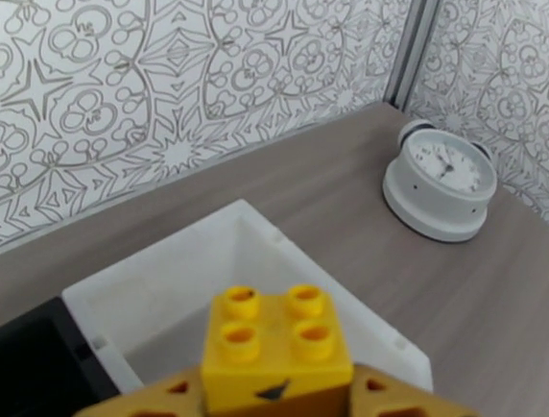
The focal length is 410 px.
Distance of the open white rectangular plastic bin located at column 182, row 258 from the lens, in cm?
21.4
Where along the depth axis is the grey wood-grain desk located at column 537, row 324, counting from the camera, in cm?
29.1
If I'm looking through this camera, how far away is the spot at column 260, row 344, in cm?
8.2
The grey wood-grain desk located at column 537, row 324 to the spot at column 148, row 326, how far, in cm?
32.4
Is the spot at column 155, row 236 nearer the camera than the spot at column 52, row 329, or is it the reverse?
spot at column 52, row 329
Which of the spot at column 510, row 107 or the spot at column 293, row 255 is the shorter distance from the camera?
spot at column 293, row 255
